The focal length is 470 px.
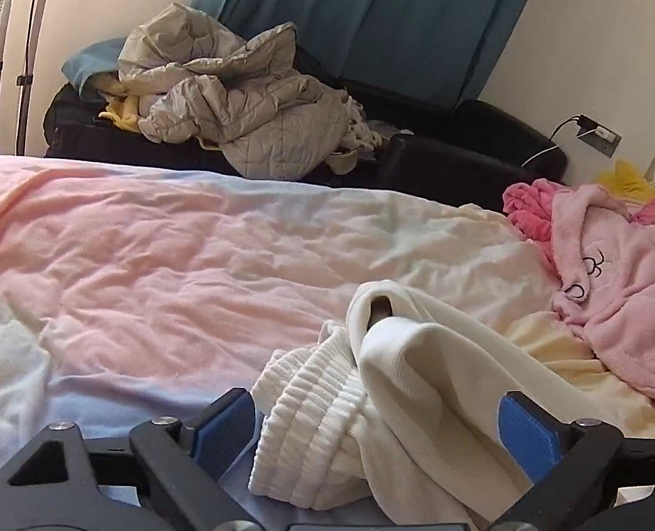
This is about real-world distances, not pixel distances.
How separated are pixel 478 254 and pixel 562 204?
0.267 m

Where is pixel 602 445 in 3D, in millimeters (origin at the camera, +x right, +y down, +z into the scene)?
(55, 37, 79)

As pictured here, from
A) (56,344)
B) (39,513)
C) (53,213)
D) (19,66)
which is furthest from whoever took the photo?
(19,66)

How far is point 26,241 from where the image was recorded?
1.183ft

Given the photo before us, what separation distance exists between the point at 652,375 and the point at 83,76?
145.5 cm

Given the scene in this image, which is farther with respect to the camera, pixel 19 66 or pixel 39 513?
pixel 19 66

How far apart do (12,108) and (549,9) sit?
2011mm

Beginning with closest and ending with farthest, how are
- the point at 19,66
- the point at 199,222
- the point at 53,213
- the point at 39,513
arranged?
1. the point at 39,513
2. the point at 53,213
3. the point at 199,222
4. the point at 19,66

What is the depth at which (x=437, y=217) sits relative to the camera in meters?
0.723

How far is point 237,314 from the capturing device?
40.0cm

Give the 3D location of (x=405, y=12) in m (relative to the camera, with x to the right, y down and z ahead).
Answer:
(0.269, -0.952, 1.574)

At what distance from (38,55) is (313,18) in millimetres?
961

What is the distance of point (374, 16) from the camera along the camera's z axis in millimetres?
1544

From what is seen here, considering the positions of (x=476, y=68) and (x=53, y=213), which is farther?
(x=476, y=68)

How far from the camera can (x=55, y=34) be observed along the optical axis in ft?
4.060

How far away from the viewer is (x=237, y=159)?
44.39 inches

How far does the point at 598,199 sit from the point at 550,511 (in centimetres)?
86.0

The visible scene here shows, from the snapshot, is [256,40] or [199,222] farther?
[256,40]

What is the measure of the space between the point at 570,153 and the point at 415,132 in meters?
0.636

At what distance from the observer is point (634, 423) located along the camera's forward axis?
45.3 cm

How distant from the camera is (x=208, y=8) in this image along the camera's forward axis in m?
1.303

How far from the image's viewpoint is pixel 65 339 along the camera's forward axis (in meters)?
0.309

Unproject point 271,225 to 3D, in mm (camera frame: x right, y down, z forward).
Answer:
(-64, -47, 540)
